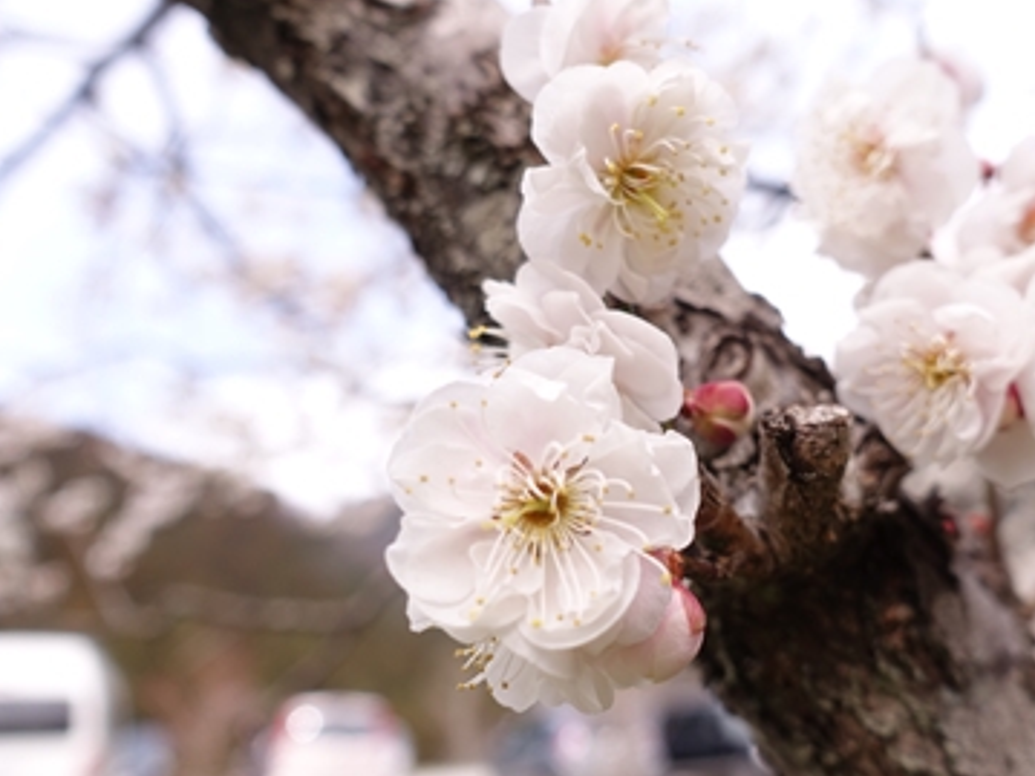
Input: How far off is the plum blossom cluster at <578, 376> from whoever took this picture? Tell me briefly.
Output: That's 114 mm.
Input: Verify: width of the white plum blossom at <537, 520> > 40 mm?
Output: no
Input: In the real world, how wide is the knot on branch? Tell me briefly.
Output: 8 mm or so.
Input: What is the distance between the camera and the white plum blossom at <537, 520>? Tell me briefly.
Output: 119 mm from the camera.
